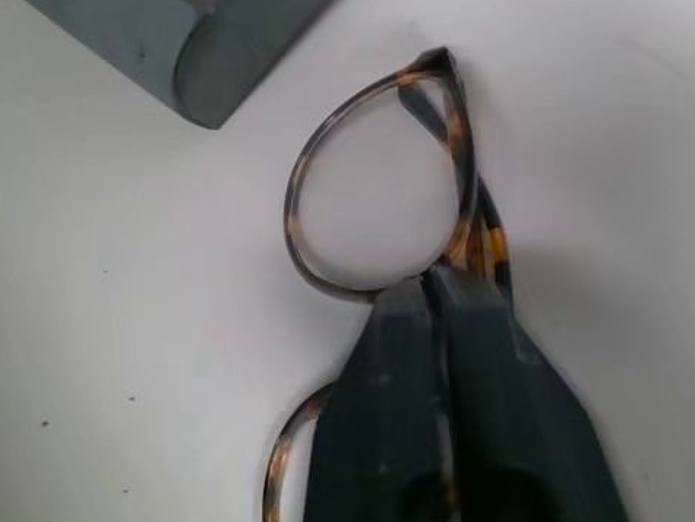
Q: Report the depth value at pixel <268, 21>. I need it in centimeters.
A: 13.9 centimeters
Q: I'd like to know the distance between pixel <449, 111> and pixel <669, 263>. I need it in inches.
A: 2.3 inches
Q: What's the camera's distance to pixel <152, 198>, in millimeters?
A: 142 millimeters
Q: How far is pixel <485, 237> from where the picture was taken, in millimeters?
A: 120 millimeters
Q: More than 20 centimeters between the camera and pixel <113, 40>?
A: Nope
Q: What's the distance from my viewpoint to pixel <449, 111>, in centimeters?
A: 13.3 centimeters
